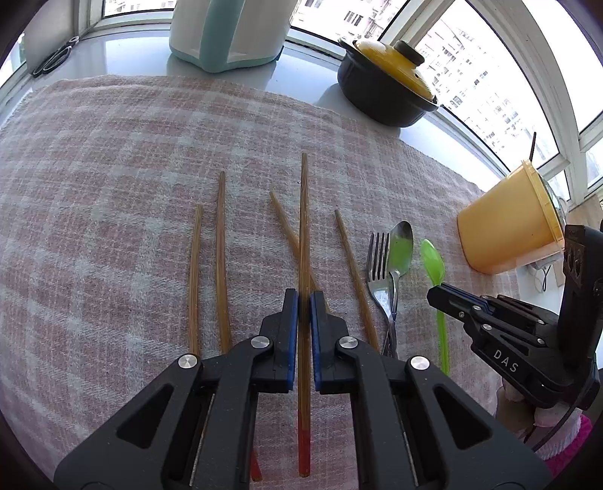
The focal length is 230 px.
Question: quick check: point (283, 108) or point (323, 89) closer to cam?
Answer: point (283, 108)

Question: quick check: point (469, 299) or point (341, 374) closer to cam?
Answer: point (341, 374)

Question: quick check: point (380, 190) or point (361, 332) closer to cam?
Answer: point (361, 332)

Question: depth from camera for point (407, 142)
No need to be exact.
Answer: 309 mm

